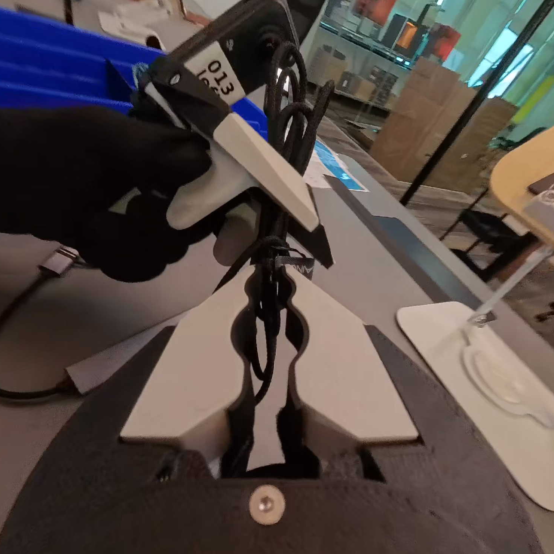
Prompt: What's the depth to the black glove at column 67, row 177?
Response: 0.17 m

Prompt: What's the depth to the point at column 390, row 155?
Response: 3.34 m

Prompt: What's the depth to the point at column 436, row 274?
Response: 0.50 m

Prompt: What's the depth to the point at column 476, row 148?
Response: 3.47 m

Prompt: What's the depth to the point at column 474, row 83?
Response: 4.54 m

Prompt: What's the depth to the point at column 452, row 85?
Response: 2.79 m

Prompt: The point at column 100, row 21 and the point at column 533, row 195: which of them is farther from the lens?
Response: The point at column 100, row 21

